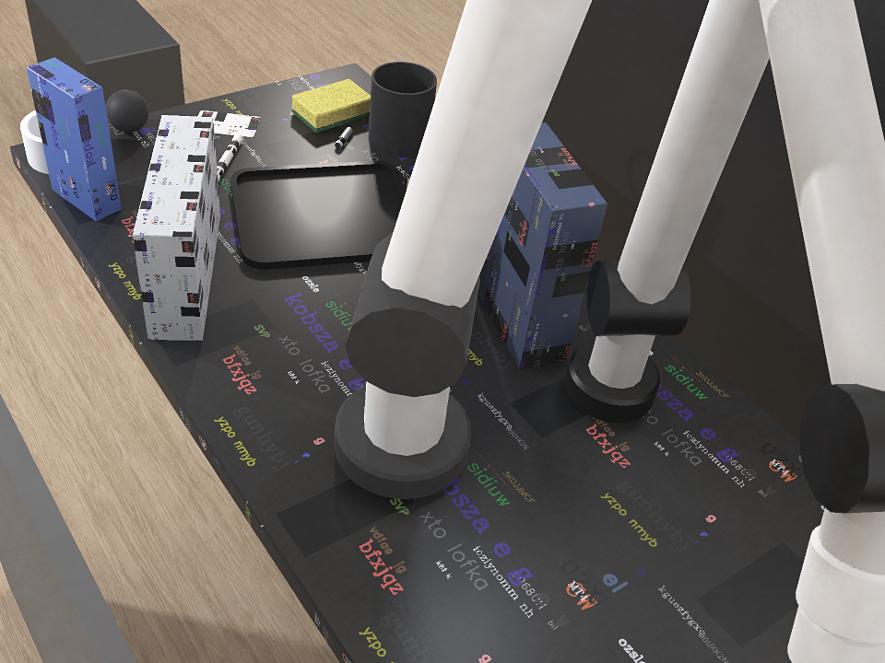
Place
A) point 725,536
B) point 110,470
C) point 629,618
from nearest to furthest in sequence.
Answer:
point 629,618
point 725,536
point 110,470

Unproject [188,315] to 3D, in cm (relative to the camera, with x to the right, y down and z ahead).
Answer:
(-26.9, -1.7, 104.2)

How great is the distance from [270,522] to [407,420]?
0.518 feet

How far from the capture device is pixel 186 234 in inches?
38.30

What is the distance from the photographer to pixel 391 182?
4.315 ft

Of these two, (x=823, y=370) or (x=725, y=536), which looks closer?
(x=725, y=536)

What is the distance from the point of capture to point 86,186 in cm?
117.1

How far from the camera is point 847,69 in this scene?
24.10 inches

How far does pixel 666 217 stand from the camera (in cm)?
86.3

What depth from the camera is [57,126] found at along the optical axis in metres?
1.143

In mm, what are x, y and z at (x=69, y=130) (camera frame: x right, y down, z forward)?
(-428, -231, 1128)

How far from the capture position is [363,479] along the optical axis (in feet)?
3.054

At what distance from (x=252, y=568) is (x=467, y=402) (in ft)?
3.441

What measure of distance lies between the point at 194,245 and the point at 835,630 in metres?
0.679

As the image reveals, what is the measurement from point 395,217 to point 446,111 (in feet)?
1.861

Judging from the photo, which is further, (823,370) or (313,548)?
(823,370)

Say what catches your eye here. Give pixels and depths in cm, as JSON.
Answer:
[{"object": "sponge", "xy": [331, 105], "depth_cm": 139.5}, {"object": "box", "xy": [178, 228], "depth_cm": 97.8}]

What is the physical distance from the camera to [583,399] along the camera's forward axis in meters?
1.031
